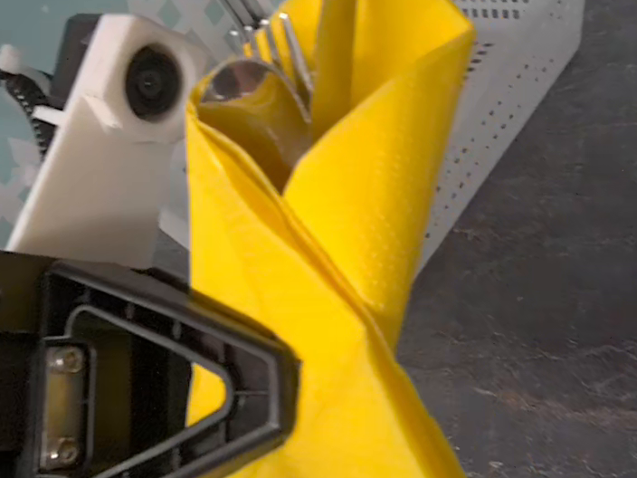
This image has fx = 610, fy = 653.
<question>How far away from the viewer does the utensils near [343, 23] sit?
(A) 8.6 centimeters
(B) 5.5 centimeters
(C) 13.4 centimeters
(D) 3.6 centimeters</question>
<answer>C</answer>
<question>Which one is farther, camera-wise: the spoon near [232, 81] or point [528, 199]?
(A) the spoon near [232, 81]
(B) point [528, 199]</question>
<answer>B</answer>
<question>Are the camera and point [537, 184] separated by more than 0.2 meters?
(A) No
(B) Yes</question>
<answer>B</answer>
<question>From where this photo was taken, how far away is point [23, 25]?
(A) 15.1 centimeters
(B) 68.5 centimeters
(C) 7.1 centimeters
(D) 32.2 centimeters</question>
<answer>B</answer>
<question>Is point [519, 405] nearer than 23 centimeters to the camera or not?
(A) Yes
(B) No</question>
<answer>B</answer>
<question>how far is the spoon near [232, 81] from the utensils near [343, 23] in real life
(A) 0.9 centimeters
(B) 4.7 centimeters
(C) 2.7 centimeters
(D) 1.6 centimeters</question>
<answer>C</answer>
